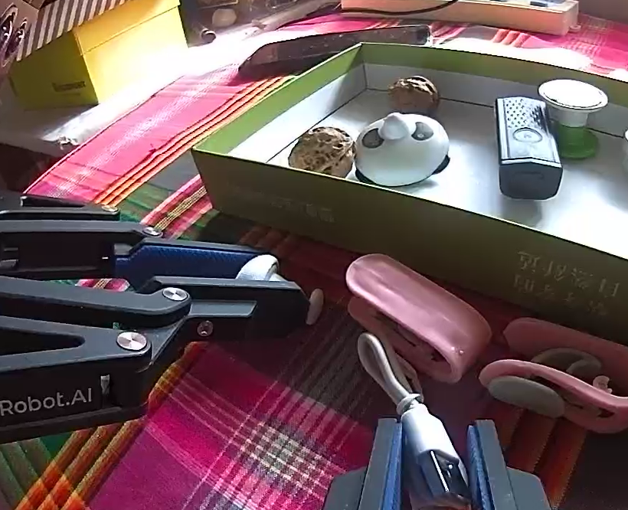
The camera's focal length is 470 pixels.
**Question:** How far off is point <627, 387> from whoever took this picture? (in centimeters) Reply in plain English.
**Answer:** Point <627, 387> has a depth from the camera of 10.6 centimeters.

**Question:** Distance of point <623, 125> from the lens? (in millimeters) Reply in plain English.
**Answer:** Point <623, 125> sits 207 millimeters from the camera.

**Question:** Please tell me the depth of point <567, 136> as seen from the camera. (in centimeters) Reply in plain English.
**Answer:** Point <567, 136> lies at roughly 20.2 centimeters from the camera.

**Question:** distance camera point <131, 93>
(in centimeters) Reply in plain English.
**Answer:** Relative to the camera, point <131, 93> sits at a depth of 46.0 centimeters.

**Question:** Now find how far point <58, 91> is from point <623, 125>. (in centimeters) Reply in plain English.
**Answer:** Straight-line distance, point <623, 125> to point <58, 91>: 58.2 centimeters.

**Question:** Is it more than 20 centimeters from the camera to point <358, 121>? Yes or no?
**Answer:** yes

